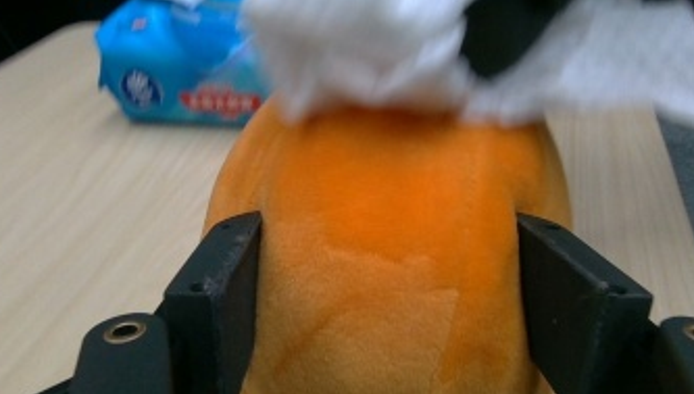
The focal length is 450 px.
- pixel <215, 322> or pixel <515, 130> farther away: Pixel <515, 130>
- pixel <684, 328> or pixel <71, 305> farther away: Pixel <71, 305>
- pixel <134, 324> or pixel <605, 3> farther away: Pixel <605, 3>
- pixel <684, 328> to pixel <134, 324> dist: 3.2 inches
- pixel <376, 184> z distance from camera: 3.4 inches
- true distance pixel <515, 130> to pixel <71, 305>: 8.7 inches
